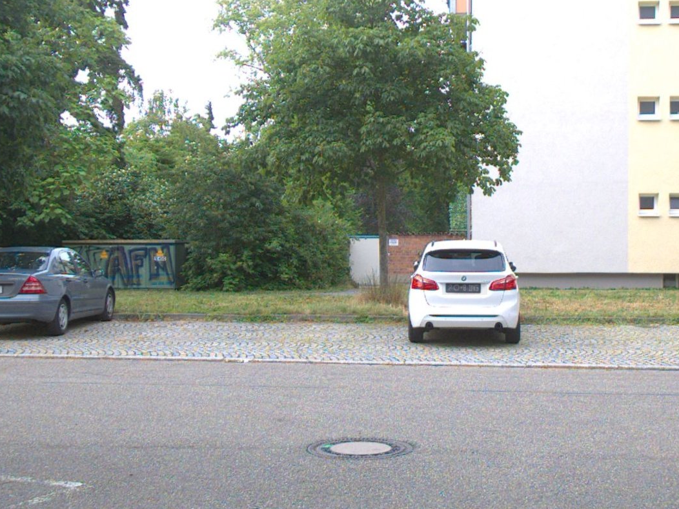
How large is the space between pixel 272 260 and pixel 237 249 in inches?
46.3

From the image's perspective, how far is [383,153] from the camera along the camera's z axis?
22.3m

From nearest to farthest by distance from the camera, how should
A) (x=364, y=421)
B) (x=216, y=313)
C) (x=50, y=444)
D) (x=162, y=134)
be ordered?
(x=50, y=444), (x=364, y=421), (x=216, y=313), (x=162, y=134)

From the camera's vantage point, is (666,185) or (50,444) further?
(666,185)

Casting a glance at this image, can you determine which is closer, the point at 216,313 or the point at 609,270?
the point at 216,313

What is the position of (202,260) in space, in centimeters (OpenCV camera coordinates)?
(-379, 17, 2920)

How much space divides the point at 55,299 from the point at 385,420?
1031 centimetres

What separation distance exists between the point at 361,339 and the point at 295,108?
19.2 ft

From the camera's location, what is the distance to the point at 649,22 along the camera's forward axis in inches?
1228

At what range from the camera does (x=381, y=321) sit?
65.1 ft

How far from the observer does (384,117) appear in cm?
2063

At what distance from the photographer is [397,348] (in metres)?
15.6

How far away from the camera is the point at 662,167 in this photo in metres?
30.9

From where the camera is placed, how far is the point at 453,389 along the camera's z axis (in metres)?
10.3

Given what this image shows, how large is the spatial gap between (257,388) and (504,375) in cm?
316

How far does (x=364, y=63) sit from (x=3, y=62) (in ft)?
21.8

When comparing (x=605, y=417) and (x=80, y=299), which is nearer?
(x=605, y=417)

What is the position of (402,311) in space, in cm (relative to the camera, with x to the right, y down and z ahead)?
(123, 106, 2032)

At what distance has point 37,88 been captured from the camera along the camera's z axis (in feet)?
60.4

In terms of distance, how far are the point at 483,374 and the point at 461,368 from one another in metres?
1.05

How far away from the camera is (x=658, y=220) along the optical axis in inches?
1218

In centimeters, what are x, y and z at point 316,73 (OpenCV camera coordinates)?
(-44, -337, 2027)

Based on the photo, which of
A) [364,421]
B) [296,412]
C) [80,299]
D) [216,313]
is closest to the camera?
[364,421]
